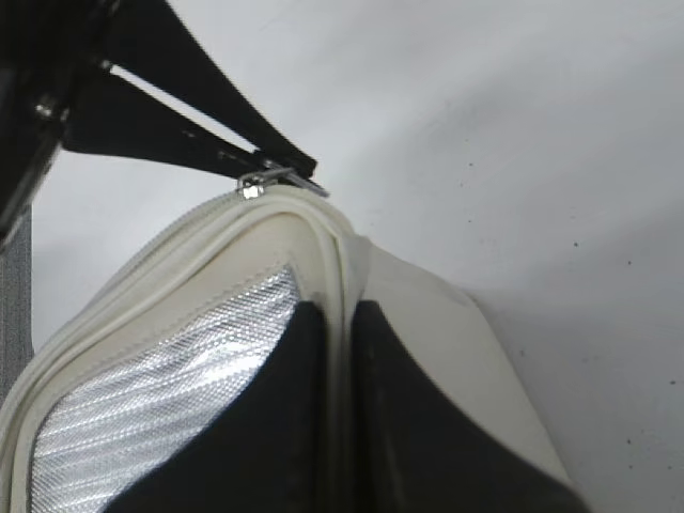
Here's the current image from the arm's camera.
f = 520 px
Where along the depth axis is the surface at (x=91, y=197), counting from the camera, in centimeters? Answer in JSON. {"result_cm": 43.1}
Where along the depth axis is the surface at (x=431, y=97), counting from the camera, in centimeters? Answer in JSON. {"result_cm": 28.2}
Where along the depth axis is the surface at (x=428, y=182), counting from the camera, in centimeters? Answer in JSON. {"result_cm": 27.0}
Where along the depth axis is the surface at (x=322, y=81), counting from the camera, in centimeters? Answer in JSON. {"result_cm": 32.8}
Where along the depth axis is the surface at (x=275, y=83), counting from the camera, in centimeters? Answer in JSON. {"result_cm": 35.0}
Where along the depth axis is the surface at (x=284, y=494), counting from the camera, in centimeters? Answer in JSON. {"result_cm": 5.7}
